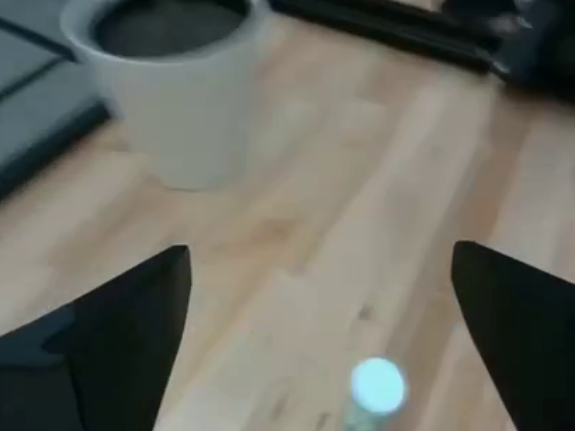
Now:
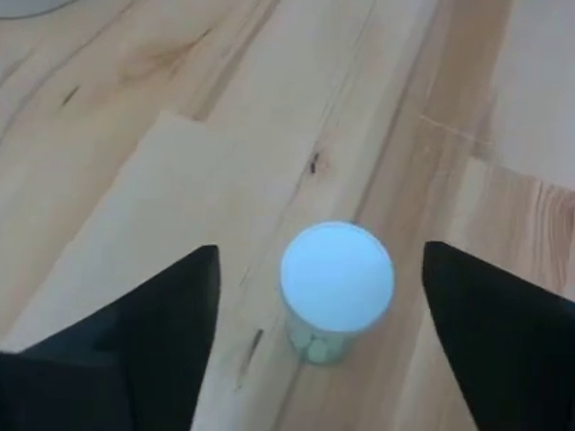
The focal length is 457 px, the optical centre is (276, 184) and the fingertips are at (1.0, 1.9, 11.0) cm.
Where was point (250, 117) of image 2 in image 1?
[328, 278]
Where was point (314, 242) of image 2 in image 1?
[363, 369]
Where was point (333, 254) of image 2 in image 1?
[376, 376]
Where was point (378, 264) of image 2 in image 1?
[397, 384]
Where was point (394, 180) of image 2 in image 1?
[411, 332]
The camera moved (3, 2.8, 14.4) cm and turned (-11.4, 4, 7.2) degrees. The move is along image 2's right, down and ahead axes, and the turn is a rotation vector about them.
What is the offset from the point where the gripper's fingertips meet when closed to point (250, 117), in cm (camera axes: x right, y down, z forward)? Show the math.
Match in image 1: (328, 278)
Lens distortion: small
Without the rotation = (328, 278) rotated by (11.4, -4, -7.2) degrees = (301, 181)
Shift in y = 181 − 117 = 64 px
Pixels from centre = 181 − 184 = -3 px
Depth = (focal length × move down − pixels from centre × move ahead) / shift = (457 × 2.8 − (-3) × 14.4) / 64 = (1279.6 − (-43.2)) / 64 = 1322.8 / 64 = 20.7 cm
Right of the camera = (x − centre x) × depth / focal length = (250 − 276) × 20.7 / 457 = -1.2 cm
Down from the camera = (y − centre y) × depth / focal length = (117 − 184) × 20.7 / 457 = -3.0 cm
Offset = (right, down, depth) − fingertips = (-1.2, -3.0, 20.7) − (1.0, 1.9, 11.0) = (-2.2, -4.9, 9.7) cm
If I closed now, would that point be between the fingertips? no
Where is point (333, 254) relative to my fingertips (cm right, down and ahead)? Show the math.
Match in image 1: (376, 376)
Lens distortion: small, but there's too little parallax to triangulate reliably
Depth ≈ 10.9 cm
Right of the camera = (x − centre x) × depth / focal length = (333 − 276) × 10.9 / 457 = 1.4 cm
Down from the camera = (y − centre y) × depth / focal length = (254 − 184) × 10.9 / 457 = 1.7 cm
Offset = (right, down, depth) − fingertips = (1.4, 1.7, 10.9) − (1.0, 1.9, 11.0) = (0.4, -0.2, -0.1) cm
If I closed now, would that point be between the fingertips? yes
